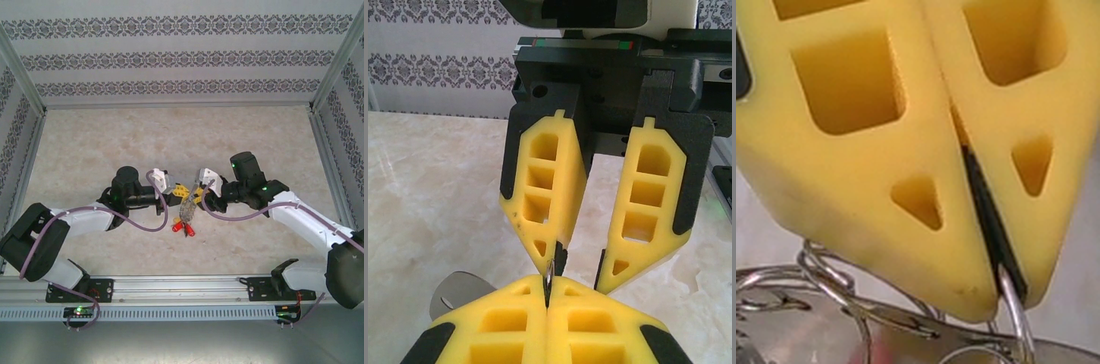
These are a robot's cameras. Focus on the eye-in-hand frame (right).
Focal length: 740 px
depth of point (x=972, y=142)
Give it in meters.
The depth is 0.080 meters.
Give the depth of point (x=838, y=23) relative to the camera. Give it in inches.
It's roughly 3.1 inches from the lens.
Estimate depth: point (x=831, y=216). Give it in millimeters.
Around 81 millimeters.
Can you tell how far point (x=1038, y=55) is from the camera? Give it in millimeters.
Point (x=1038, y=55) sits about 91 millimeters away.
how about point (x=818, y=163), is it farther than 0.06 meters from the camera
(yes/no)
Yes
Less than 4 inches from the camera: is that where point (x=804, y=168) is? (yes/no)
Yes
